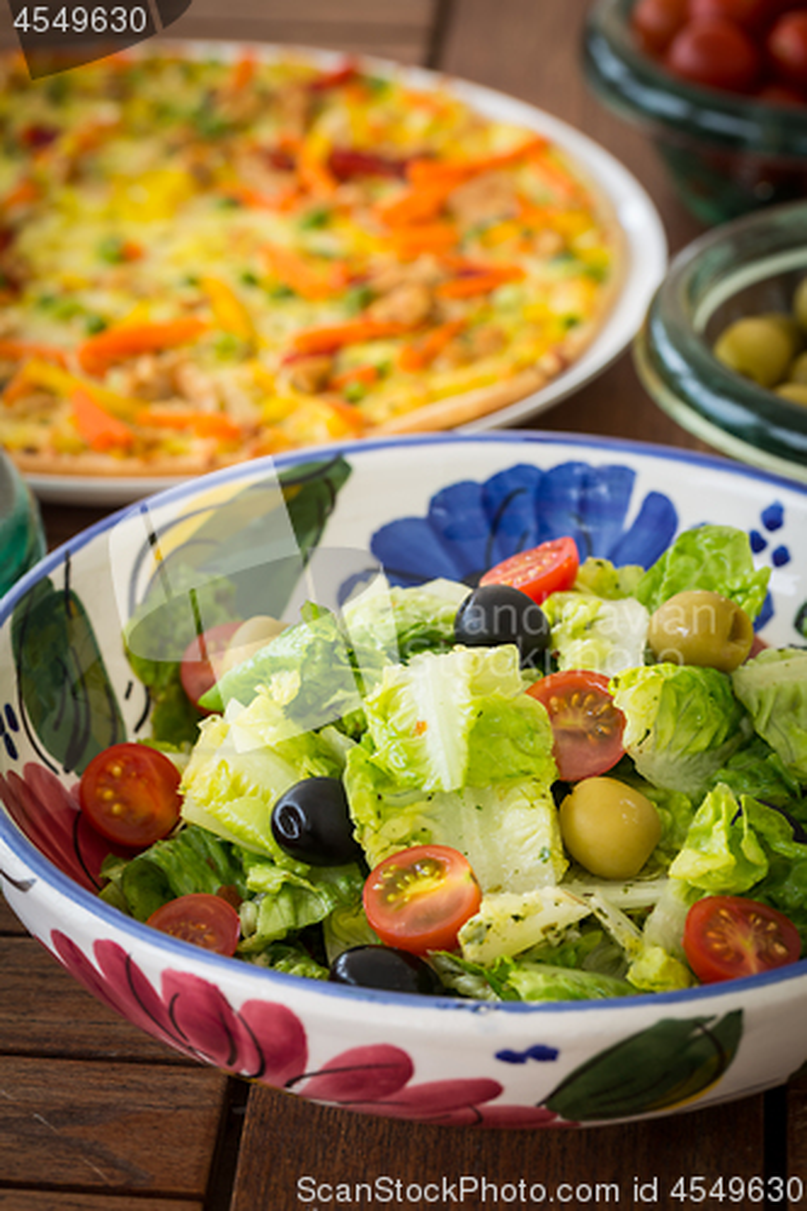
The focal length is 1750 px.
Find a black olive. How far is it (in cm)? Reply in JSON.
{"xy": [386, 972], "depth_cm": 35.6}
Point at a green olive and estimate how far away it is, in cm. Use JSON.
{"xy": [609, 827], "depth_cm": 38.4}
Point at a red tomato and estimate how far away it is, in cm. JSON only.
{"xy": [737, 938], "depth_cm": 36.6}
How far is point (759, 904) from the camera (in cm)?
37.6
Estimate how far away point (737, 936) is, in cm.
36.6
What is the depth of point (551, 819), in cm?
38.7
